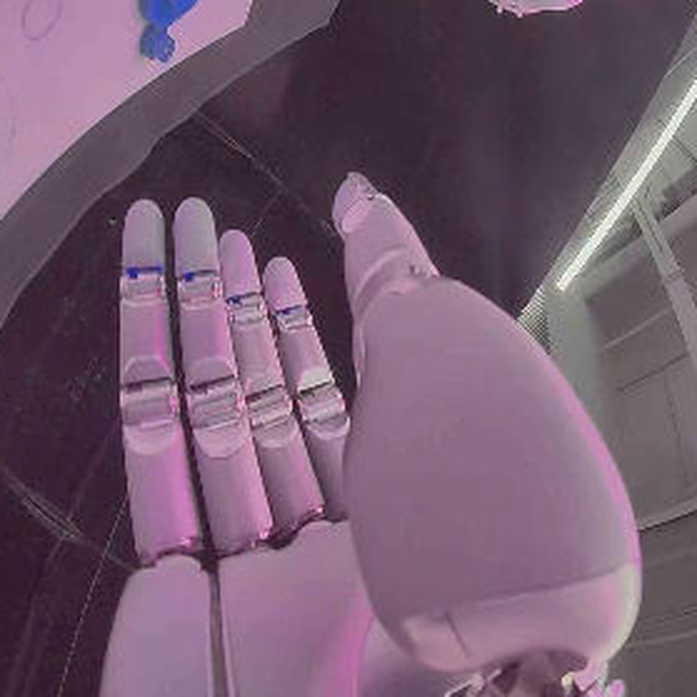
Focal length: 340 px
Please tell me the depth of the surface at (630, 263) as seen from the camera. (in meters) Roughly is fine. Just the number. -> 2.00
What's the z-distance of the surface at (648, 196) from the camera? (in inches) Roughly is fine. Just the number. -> 79
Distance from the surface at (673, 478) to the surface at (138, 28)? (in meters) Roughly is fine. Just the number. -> 2.82
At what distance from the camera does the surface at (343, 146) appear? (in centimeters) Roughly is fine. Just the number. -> 95
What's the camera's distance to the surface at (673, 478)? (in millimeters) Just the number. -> 1528
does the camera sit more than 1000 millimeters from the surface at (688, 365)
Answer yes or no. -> yes
